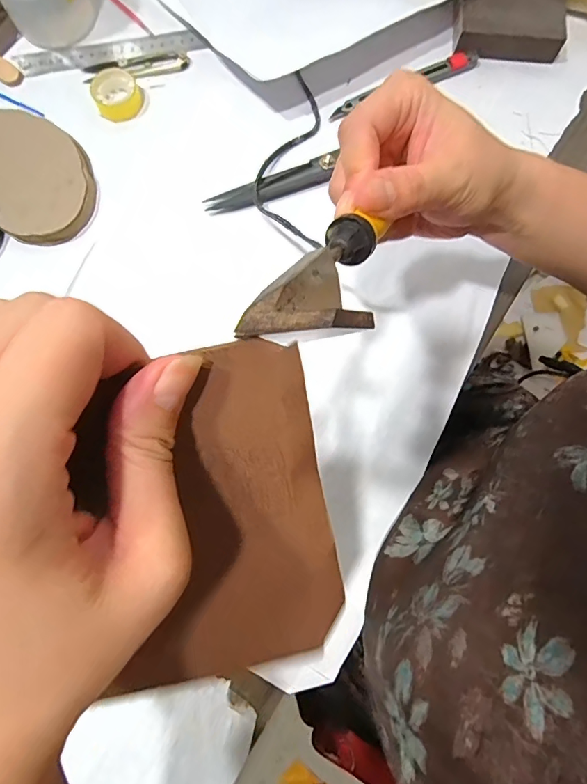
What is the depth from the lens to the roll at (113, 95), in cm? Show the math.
Edges: (90, 94), (144, 94)
Physical size across the view ≈ 5.2 cm
Apparent size = 144 - 90 = 54 px
Focal length ≈ 440 px
Depth = focal length · physical size / apparent size = 440 · 5.2 / 54 = 42.4 cm
